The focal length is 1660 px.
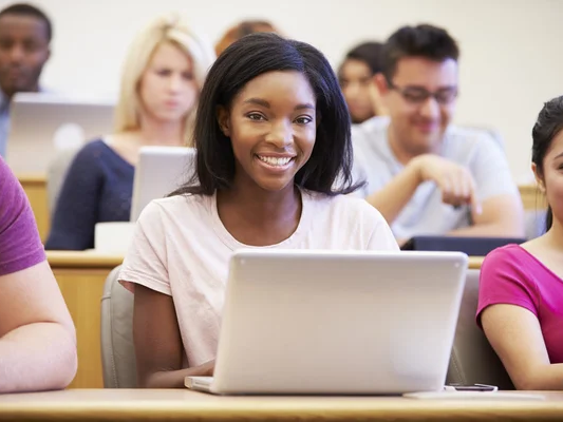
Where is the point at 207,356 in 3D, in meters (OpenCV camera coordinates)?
(-0.11, 0.21, 2.45)

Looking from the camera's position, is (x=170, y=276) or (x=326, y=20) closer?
(x=170, y=276)

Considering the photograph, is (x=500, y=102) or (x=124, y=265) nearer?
(x=124, y=265)

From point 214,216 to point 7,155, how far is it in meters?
3.03

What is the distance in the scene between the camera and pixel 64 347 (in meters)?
1.90

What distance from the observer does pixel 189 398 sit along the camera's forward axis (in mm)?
1684

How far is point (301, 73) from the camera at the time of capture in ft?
8.27

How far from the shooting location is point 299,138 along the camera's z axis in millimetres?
2484

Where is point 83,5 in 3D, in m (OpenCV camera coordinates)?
(-1.10, -1.14, 9.18)

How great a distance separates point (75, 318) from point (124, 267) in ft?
2.47

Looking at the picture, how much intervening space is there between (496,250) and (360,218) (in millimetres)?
269

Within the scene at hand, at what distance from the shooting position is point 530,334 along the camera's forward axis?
251 centimetres

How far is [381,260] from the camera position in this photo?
174 cm

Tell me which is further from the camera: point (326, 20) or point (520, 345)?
point (326, 20)

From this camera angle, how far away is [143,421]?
1500 millimetres

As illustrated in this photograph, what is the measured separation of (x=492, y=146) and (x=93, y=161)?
1177mm

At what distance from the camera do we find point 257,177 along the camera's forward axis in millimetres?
2510

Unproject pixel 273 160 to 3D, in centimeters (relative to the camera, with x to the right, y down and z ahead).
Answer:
(-1, -8, 249)

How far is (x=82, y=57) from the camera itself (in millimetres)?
9156

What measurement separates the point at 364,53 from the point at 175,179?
4.26 m

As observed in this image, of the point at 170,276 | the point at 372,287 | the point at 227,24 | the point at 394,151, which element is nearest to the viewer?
the point at 372,287

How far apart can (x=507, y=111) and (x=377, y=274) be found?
313 inches

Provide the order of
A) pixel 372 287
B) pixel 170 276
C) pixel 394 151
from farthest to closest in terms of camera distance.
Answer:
1. pixel 394 151
2. pixel 170 276
3. pixel 372 287
